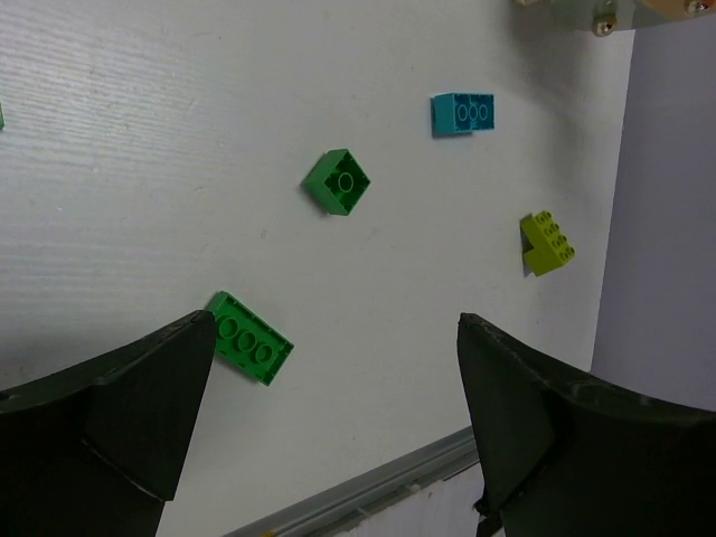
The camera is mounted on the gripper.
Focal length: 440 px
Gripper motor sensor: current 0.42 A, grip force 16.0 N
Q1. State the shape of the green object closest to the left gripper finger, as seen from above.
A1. Rectangular

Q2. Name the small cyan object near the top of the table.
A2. A toy building brick

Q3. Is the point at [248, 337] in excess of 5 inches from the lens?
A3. yes

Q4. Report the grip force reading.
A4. 16.0 N

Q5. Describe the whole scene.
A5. Several toy building bricks in green, cyan and yellow-green lie scattered on a pale tabletop. Two dark gripper fingers reach in from the bottom corners, and part of an object with metal screws shows at the top right.

